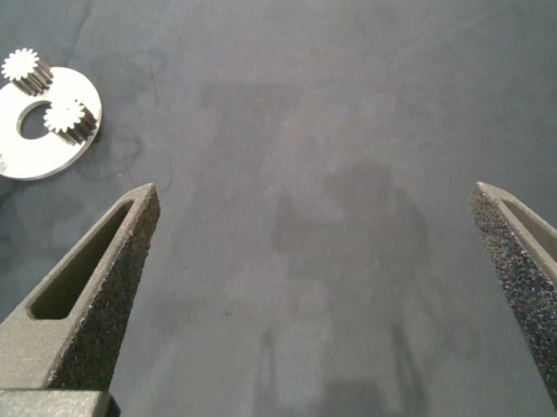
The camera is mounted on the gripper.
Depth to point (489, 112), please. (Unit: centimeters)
36.2 cm

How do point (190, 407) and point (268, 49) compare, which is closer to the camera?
Point (190, 407)

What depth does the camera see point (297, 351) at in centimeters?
31.0 cm

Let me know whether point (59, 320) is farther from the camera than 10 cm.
No

